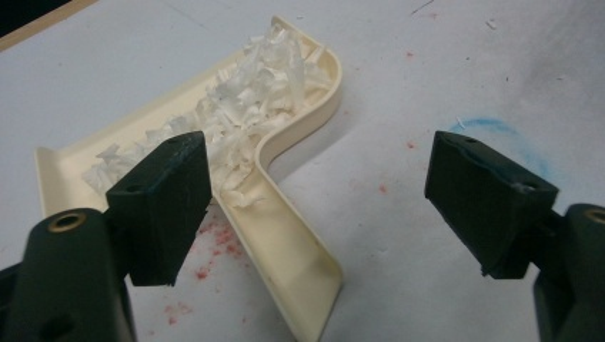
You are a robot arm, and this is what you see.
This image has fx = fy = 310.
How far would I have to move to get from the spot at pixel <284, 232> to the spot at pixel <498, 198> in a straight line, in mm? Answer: The distance is about 92 millimeters.
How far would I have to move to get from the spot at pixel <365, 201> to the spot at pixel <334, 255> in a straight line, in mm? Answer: The distance is about 30 millimeters.
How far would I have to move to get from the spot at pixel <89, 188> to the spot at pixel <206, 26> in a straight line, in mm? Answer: The distance is about 158 millimeters.
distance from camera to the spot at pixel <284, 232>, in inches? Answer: That's 5.7 inches.
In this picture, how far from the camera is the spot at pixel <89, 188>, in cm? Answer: About 18.1 centimeters.
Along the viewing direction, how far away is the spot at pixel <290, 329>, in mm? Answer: Around 122 millimeters.
